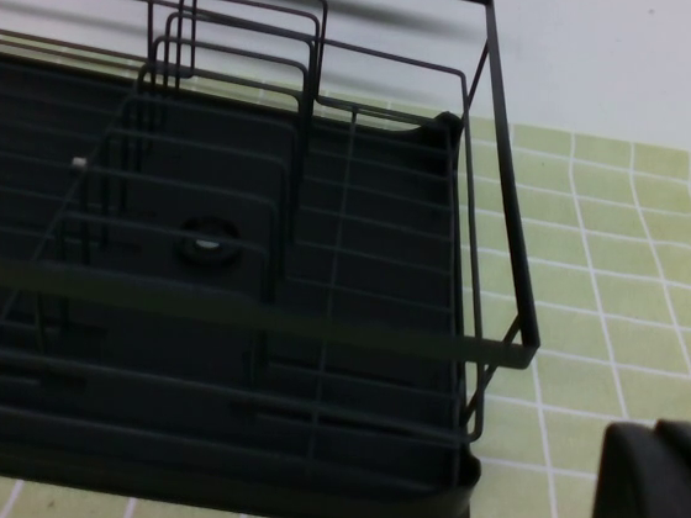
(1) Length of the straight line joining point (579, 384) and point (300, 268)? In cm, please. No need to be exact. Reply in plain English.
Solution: My estimate is 19 centimeters.
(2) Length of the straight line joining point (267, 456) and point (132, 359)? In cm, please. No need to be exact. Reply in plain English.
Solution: My estimate is 10 centimeters.
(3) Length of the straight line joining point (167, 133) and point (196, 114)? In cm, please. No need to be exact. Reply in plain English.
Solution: My estimate is 3 centimeters.
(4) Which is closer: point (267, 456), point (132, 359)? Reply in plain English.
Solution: Point (267, 456) is the nearer one.
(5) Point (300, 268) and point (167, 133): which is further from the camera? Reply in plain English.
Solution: My answer is point (167, 133).
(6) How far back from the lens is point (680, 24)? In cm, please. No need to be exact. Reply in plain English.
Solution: 61 centimeters from the camera.
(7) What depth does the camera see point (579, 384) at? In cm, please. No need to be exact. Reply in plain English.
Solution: 47 centimeters.
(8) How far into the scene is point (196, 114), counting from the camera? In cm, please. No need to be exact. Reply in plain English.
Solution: 58 centimeters.
